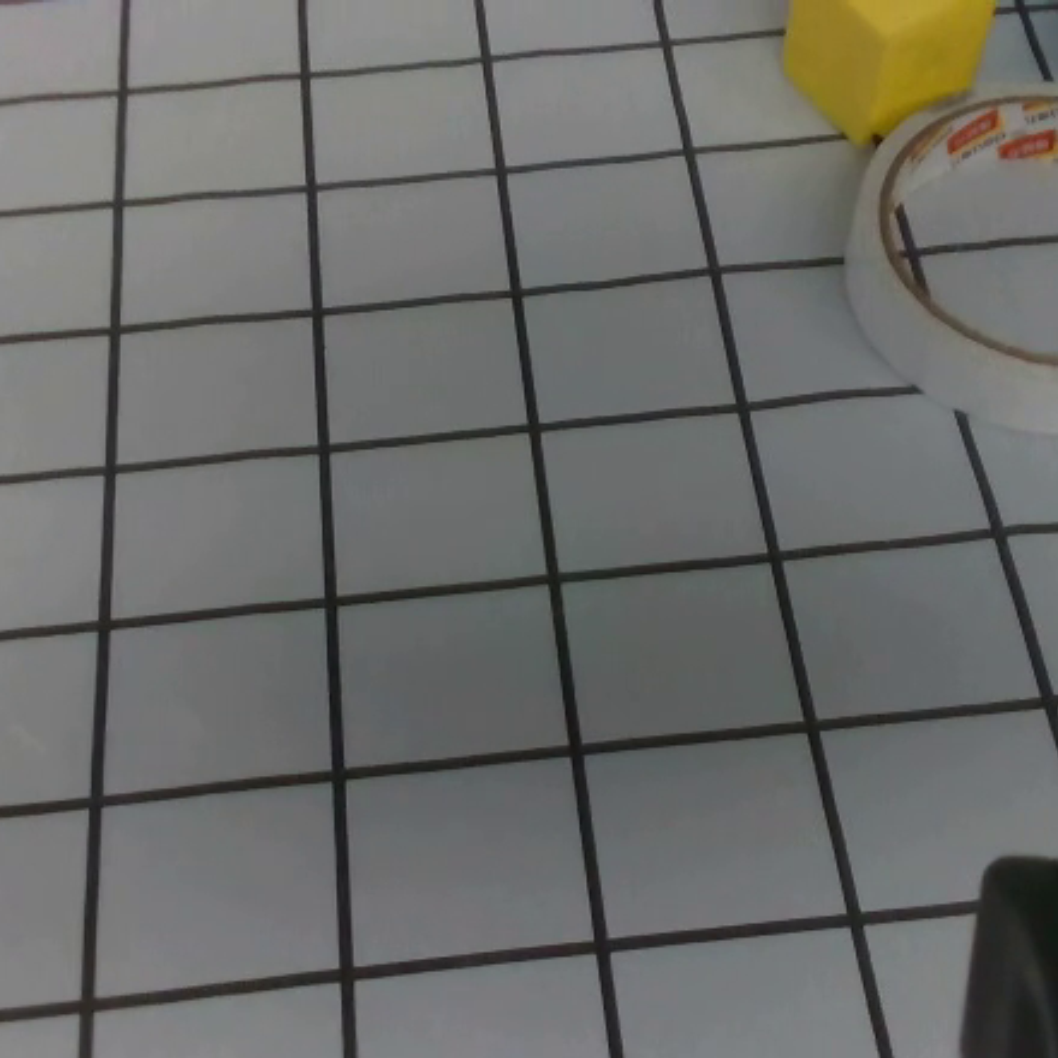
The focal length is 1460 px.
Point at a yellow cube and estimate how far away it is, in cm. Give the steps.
Location: (869, 61)
Edge pixels: (789, 72), (975, 72)
Size in pixels = 975 - 789 = 186 px
Real size ≈ 4.9 cm
Depth = focal length · real size / size in pixels = 1460 · 4.9 / 186 = 38.5 cm
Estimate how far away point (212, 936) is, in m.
0.297
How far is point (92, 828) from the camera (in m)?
0.308
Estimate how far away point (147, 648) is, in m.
0.329
